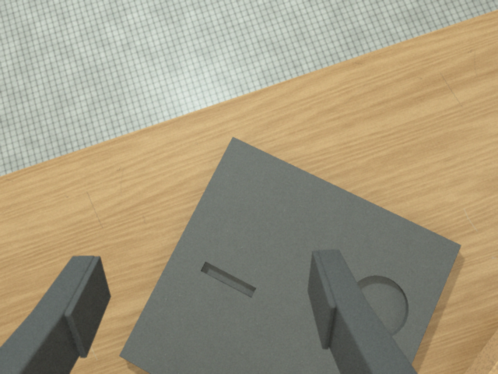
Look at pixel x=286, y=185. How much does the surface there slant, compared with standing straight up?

90 deg.

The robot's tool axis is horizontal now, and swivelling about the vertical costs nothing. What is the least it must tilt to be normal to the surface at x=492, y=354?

0 deg.

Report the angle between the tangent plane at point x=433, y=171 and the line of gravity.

90 deg.

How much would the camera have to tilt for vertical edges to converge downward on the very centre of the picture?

9 deg.

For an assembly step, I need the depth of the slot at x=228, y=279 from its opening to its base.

0.2 inches.

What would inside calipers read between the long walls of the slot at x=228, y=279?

0.3 inches.

